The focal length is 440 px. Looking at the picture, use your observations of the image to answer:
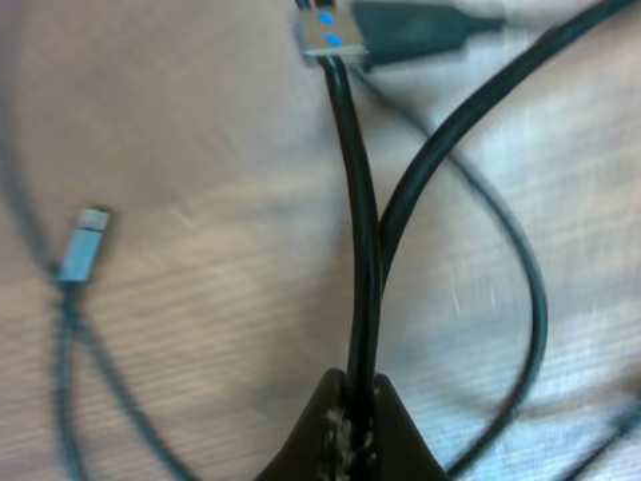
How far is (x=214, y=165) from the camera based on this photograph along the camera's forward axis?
0.16m

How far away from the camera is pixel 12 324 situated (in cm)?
18.3

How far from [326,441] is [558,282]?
113mm

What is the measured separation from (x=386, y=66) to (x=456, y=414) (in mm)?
125

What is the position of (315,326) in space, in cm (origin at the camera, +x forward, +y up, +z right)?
(16.0, -3.1, -0.1)

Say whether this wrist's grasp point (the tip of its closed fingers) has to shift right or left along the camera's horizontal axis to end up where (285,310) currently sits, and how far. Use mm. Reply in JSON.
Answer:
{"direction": "left", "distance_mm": 21}

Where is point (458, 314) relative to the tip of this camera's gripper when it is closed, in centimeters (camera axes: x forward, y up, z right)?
(5.4, 0.8, 4.0)

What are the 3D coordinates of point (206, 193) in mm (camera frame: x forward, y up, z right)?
(161, 17, -41)

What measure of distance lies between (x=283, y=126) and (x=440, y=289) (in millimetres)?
79

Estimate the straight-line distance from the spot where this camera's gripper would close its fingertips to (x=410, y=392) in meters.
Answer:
0.07

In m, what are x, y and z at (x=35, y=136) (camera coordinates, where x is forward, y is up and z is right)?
(0.172, 0.038, -0.105)

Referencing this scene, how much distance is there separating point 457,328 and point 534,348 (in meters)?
0.03

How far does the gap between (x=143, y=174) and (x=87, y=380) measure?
0.09m

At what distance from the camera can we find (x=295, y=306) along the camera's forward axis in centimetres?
16.0

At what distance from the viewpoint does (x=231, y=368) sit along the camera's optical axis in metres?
0.17

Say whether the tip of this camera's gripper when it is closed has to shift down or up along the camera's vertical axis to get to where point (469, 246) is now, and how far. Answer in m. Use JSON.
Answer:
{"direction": "up", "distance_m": 0.032}

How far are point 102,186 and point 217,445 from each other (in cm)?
10.8

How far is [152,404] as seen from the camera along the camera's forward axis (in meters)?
0.18

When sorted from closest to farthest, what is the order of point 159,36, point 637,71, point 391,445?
1. point 391,445
2. point 637,71
3. point 159,36

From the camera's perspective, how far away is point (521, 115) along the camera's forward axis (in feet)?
0.45

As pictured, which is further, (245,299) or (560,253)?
(245,299)

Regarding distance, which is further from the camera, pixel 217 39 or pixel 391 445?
pixel 217 39

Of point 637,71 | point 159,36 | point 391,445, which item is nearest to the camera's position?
point 391,445

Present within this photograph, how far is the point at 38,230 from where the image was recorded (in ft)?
0.58

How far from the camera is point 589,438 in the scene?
5.71 inches

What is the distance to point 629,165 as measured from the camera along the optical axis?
0.434 feet

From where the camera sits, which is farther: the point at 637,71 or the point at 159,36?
the point at 159,36
